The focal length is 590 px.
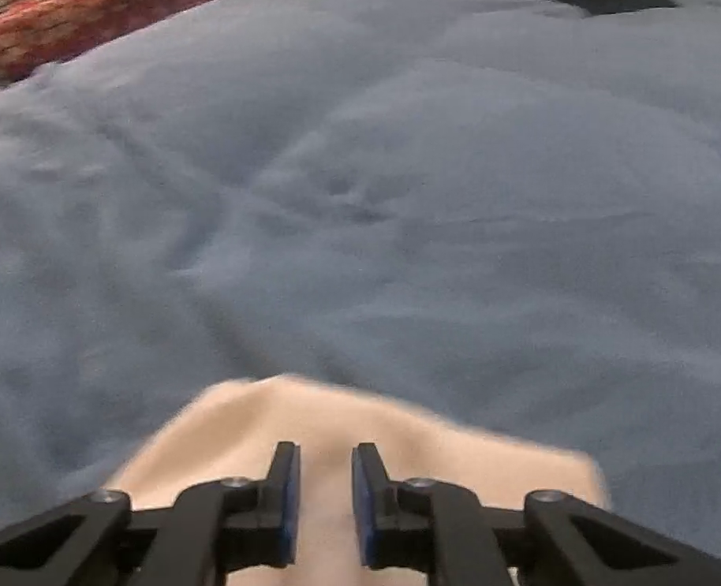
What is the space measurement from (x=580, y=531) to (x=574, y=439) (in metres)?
0.132

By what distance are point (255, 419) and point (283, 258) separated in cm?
15.0

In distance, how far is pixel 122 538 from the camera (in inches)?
3.07

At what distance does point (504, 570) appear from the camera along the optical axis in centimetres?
6.7

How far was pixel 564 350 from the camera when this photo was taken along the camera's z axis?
235mm

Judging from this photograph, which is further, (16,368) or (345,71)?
(345,71)

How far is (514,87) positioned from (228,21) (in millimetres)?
289

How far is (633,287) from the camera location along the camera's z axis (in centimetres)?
26.5

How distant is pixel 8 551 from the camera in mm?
66

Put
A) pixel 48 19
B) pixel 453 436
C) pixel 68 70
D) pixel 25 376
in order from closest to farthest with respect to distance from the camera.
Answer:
pixel 453 436
pixel 25 376
pixel 68 70
pixel 48 19

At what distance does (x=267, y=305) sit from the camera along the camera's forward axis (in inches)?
10.20

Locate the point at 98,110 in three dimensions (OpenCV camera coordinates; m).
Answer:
(-0.184, -0.131, 0.373)

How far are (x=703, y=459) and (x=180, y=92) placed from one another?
0.400m

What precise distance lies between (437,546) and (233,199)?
0.940ft

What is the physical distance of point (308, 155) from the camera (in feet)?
1.227

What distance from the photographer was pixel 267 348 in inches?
9.37

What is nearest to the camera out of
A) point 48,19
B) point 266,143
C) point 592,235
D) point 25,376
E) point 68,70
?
point 25,376

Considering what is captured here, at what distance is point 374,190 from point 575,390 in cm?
17.9

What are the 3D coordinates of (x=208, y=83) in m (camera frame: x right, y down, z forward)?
(-0.114, -0.162, 0.419)

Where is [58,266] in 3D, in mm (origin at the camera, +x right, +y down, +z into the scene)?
(-150, -14, 265)

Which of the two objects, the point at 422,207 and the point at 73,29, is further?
the point at 73,29

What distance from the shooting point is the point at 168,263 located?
28.1 centimetres

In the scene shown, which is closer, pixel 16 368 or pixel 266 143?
pixel 16 368
